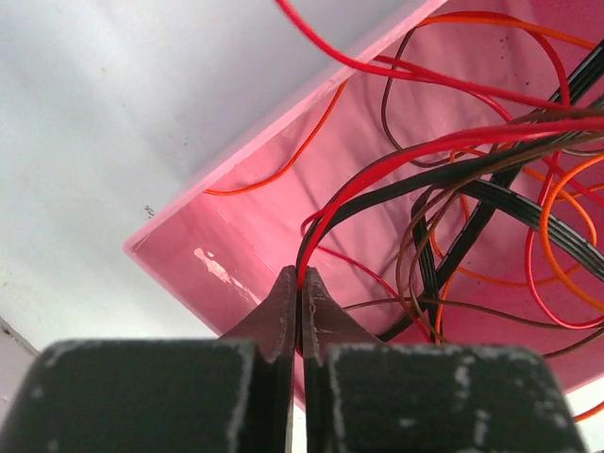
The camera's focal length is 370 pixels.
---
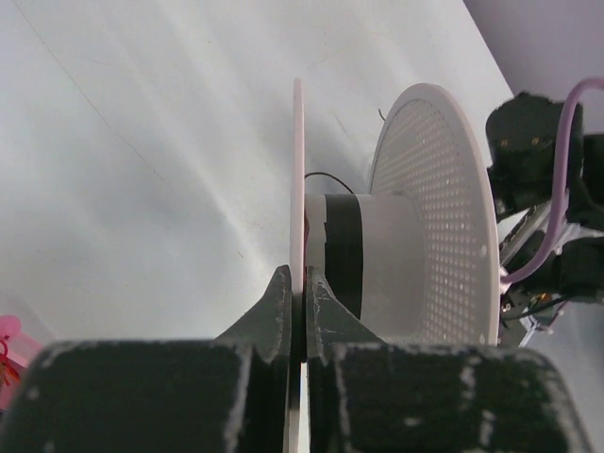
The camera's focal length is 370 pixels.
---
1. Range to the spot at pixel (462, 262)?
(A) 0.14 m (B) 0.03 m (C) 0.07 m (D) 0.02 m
A
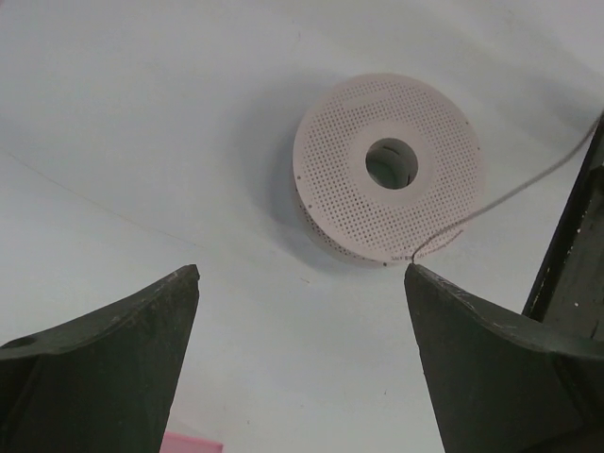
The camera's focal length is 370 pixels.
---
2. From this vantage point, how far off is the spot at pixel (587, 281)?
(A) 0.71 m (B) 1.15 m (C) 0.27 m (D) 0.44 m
D
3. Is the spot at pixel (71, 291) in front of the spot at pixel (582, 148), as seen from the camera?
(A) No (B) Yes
B
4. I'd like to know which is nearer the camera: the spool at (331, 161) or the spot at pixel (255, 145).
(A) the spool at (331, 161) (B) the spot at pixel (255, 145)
A
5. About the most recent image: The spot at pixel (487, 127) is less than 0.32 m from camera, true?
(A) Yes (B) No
B
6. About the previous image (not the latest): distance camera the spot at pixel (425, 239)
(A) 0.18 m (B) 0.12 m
A
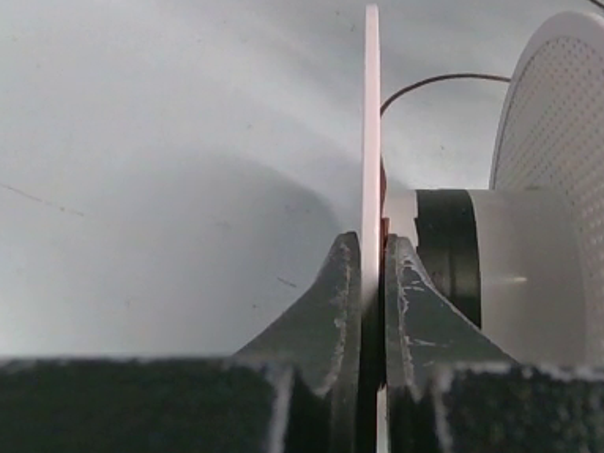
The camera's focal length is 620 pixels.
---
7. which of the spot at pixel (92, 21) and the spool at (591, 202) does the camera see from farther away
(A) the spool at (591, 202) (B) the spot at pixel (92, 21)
B
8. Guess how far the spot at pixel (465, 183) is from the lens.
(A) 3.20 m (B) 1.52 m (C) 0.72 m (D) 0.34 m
D
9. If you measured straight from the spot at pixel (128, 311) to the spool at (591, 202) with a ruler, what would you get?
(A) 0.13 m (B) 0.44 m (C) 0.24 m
C
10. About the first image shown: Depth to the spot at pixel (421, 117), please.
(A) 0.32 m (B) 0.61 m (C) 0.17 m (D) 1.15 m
C
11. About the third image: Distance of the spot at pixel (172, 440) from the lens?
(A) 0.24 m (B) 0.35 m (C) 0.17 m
B
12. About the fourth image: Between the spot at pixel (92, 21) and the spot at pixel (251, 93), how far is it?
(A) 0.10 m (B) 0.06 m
A
